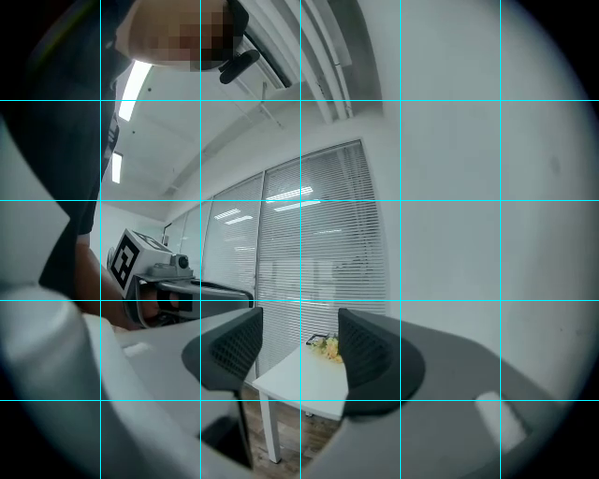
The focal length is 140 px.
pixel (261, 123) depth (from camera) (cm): 210
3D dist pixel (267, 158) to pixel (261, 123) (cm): 109
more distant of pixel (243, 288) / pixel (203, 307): pixel (243, 288)
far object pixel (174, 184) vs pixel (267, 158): pixel (174, 184)
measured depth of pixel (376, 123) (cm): 112
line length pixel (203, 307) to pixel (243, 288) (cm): 152
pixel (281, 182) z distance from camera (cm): 153
